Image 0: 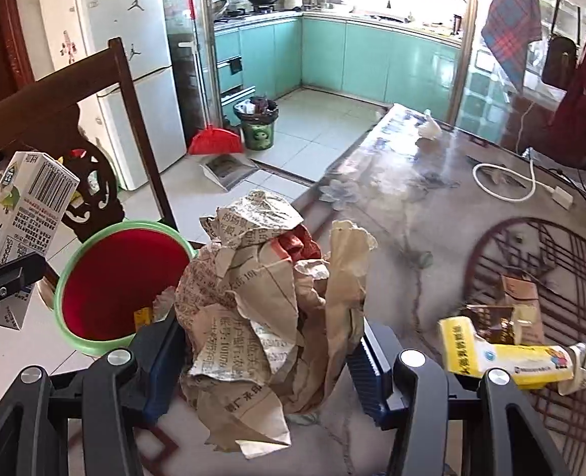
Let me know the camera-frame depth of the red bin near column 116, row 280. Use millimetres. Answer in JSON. {"value_mm": 513}
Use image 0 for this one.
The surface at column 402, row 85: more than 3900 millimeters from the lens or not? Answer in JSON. {"value": false}
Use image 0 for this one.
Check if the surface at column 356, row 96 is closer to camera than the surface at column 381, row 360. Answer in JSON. {"value": false}
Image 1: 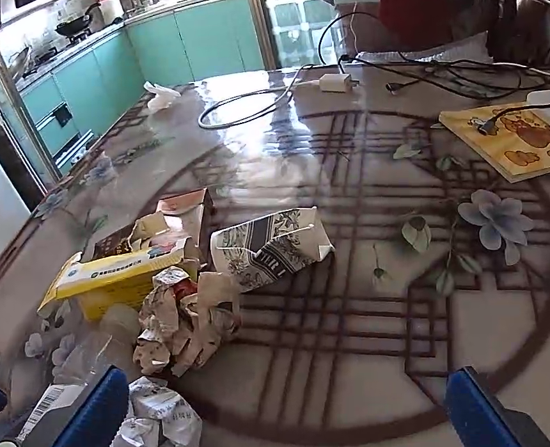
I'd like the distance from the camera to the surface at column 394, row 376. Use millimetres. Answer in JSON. {"value_mm": 230}
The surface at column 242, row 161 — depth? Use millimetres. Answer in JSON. {"value_mm": 472}
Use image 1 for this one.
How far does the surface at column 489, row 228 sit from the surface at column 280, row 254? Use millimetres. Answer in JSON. {"value_mm": 184}
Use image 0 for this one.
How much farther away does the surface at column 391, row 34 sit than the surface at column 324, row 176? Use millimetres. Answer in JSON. {"value_mm": 1564}
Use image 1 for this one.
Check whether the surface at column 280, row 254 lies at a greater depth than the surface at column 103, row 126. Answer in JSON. {"value": false}
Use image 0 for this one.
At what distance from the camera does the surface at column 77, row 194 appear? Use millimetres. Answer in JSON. {"value_mm": 524}
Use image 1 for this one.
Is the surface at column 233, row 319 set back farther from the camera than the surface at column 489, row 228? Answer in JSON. {"value": false}
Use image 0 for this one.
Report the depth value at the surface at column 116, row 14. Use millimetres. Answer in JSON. {"value_mm": 988}
